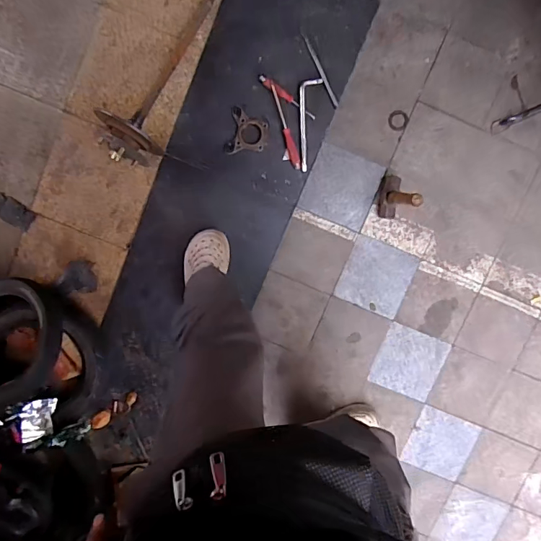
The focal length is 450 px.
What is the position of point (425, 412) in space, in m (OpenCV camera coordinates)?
(0.478, 0.438, 1.384)

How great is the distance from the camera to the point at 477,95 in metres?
1.24

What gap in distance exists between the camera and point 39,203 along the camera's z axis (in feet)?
4.26

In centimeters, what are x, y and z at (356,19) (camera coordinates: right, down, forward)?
(23.4, -68.1, 121.4)

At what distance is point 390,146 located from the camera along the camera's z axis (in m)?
1.25

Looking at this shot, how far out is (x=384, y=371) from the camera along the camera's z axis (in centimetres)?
135.1

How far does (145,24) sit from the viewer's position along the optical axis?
1214mm

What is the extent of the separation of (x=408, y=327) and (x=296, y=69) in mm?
803

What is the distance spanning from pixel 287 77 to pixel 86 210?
683 millimetres

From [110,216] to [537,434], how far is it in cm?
145.8

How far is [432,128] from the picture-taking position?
4.098 feet

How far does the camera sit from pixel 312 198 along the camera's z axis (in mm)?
1290

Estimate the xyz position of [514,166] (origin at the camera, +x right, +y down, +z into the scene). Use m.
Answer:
(0.694, -0.294, 1.272)

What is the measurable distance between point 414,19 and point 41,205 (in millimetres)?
1170

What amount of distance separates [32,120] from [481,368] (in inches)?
59.19

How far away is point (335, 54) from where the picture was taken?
4.004ft

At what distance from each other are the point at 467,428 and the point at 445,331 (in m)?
0.32

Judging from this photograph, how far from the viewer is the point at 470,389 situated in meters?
1.38
